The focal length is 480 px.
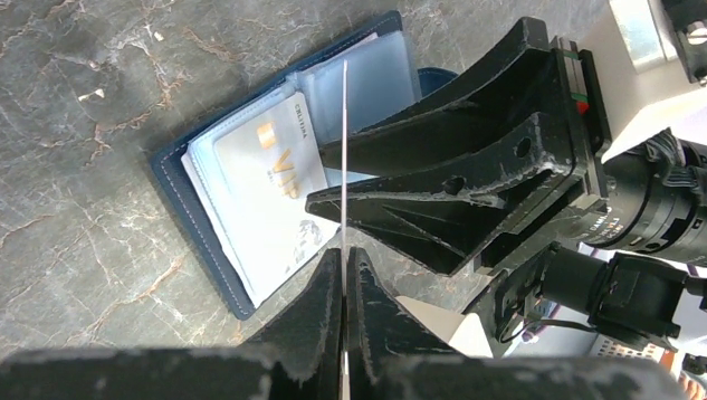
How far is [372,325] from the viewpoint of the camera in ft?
0.280

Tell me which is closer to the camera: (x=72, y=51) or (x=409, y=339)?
(x=409, y=339)

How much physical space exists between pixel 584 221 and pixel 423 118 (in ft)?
0.269

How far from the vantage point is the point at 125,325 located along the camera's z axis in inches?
8.19

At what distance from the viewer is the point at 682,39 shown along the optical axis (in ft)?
0.424

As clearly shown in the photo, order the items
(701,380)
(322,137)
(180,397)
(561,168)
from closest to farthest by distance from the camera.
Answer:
(180,397) < (561,168) < (322,137) < (701,380)

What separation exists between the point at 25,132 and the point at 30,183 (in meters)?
0.018

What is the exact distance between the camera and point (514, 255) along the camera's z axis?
8.47 inches

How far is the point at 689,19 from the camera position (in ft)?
0.415

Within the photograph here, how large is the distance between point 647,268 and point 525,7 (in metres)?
0.277

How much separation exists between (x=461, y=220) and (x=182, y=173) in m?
0.123

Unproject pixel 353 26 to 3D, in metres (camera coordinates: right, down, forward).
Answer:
(0.000, -0.093, 0.257)

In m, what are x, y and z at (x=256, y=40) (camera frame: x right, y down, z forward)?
(-0.044, -0.072, 0.217)

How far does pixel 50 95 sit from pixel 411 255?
0.541 feet

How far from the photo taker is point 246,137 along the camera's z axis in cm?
21.4

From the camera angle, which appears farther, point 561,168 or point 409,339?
point 561,168

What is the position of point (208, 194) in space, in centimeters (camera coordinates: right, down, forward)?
(-6.3, -0.2, 20.9)

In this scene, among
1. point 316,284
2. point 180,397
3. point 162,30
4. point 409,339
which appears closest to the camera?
point 180,397

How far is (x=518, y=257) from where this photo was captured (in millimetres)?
217

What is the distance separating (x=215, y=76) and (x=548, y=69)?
138mm

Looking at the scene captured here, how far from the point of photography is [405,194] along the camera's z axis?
7.94 inches

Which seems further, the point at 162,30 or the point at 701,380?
the point at 701,380

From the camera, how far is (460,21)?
0.326 meters
